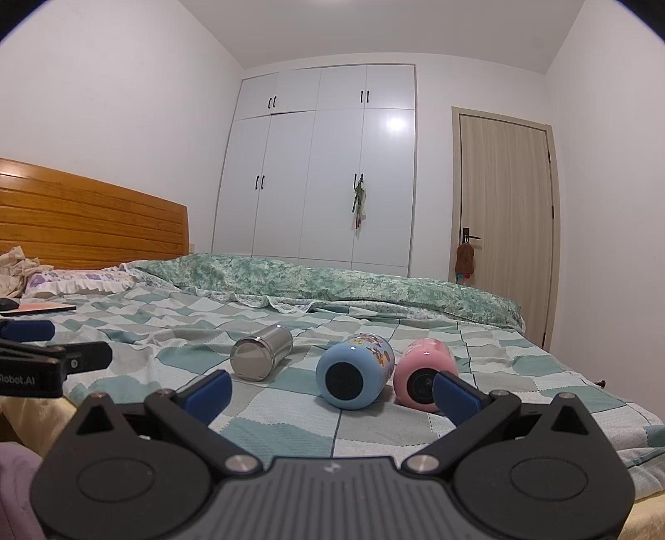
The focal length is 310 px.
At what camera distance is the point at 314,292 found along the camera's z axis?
1.16m

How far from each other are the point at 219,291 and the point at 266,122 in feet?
6.59

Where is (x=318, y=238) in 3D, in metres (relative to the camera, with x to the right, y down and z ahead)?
(-0.125, -0.478, 2.374)

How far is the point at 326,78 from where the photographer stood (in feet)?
7.50

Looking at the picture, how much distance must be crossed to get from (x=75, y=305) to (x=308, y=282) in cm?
88.2

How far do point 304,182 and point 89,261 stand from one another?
171.7 centimetres

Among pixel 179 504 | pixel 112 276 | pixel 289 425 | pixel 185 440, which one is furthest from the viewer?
pixel 112 276

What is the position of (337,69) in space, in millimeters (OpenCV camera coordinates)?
(29, -2113, 2260)

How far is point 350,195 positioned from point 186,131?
1.44 m

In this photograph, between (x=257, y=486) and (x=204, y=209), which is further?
(x=204, y=209)

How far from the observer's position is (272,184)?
8.016 feet

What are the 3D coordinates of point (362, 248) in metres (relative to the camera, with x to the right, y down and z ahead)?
(0.210, -0.384, 2.298)

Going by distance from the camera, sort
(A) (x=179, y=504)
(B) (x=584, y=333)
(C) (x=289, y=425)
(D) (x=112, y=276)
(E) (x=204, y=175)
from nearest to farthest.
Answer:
(A) (x=179, y=504) < (C) (x=289, y=425) < (D) (x=112, y=276) < (B) (x=584, y=333) < (E) (x=204, y=175)

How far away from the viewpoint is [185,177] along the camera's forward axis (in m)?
2.12

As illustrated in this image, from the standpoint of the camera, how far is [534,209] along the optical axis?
197.5cm

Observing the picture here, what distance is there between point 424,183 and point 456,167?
11.78 inches

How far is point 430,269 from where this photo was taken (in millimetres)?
2193

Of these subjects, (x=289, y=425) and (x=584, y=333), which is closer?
(x=289, y=425)

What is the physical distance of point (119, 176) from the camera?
1494mm

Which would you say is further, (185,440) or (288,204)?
(288,204)

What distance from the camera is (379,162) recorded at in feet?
7.33

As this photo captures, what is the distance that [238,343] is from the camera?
0.40 meters

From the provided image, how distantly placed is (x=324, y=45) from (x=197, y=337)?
114.25 inches
